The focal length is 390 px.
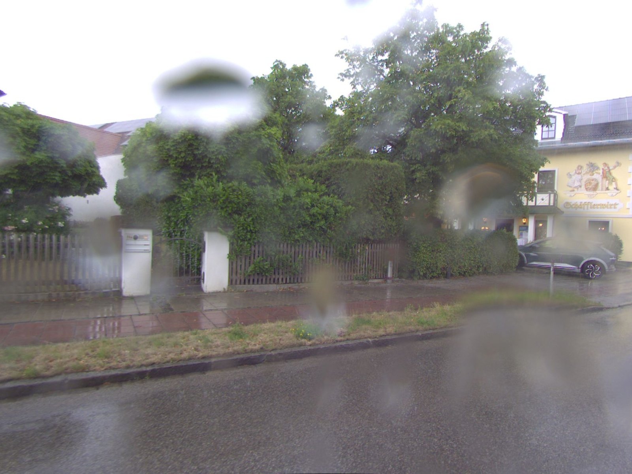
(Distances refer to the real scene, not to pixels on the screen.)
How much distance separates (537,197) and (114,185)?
2467cm

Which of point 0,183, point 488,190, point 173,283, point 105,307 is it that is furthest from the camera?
point 488,190

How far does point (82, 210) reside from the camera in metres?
28.7

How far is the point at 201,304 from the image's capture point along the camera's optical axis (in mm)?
8364

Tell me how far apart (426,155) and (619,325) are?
17653 millimetres

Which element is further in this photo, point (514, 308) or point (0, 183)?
point (0, 183)

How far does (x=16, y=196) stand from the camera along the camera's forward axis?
1012 centimetres

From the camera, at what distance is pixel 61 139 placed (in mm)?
10006

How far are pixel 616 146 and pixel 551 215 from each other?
4.86 metres

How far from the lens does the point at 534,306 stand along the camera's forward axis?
819 centimetres

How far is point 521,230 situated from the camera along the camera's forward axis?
954 inches

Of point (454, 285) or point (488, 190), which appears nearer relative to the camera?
point (454, 285)

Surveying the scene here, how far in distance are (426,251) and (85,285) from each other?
30.0 feet

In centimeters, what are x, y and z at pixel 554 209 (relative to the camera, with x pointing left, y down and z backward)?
(-1436, -156, -2286)

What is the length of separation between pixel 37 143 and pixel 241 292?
246 inches

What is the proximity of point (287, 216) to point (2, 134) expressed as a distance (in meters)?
6.72

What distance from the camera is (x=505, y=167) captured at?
12.7 m

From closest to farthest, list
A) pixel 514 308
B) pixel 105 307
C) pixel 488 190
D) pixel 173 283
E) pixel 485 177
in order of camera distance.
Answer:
1. pixel 105 307
2. pixel 514 308
3. pixel 173 283
4. pixel 485 177
5. pixel 488 190

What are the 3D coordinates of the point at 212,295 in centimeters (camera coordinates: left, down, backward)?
(221, 120, -843)

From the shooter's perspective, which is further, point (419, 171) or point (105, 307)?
point (419, 171)

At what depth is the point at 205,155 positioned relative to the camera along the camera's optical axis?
27.3ft

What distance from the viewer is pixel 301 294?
952 cm

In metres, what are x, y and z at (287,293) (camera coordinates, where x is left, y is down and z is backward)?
(0.68, 1.30, -9.30)
